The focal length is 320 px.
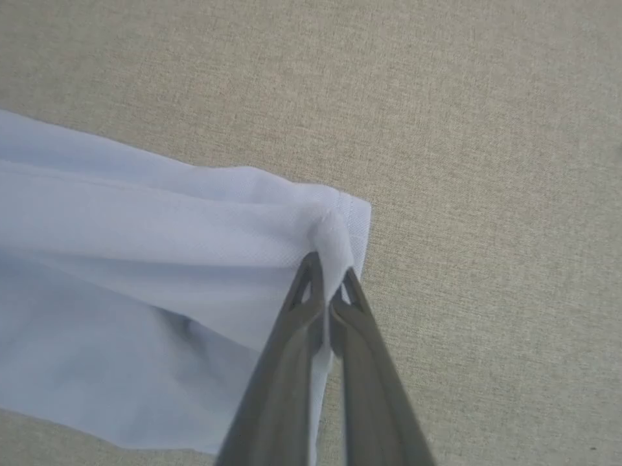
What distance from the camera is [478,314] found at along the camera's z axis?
17.4 centimetres

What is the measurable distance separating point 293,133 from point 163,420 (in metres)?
0.162

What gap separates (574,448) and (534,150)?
17.2 centimetres

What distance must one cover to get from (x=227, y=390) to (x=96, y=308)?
0.073 metres

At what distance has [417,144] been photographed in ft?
0.605

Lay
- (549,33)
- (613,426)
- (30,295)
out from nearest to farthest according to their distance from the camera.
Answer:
(30,295) < (613,426) < (549,33)

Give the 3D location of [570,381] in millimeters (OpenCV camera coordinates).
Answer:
(145, 83, 173)

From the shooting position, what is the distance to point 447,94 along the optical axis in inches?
7.55

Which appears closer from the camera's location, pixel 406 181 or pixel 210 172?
pixel 210 172

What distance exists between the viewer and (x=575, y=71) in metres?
0.203

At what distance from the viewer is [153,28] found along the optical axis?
19.1cm

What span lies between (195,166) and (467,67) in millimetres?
175

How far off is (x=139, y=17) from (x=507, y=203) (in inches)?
9.76

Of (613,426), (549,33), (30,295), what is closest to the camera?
(30,295)

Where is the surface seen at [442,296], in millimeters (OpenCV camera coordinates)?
(72, 35, 174)

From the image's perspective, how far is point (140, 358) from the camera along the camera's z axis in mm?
149

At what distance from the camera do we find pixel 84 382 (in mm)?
155

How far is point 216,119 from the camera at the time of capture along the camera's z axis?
181 mm

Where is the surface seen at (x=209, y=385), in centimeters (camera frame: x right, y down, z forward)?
(-4.7, 7.2, 15.0)

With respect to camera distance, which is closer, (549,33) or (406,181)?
(406,181)

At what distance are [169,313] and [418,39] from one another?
215 mm

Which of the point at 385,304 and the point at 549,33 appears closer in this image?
the point at 385,304

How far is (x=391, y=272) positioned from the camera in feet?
0.570
